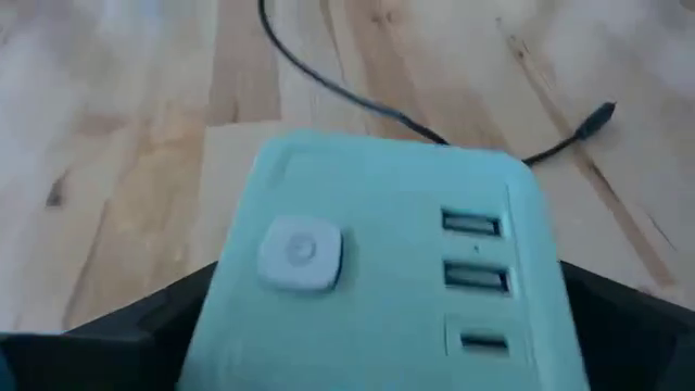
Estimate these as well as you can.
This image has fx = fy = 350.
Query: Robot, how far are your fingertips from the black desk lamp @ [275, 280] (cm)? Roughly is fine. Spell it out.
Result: can't see any black desk lamp
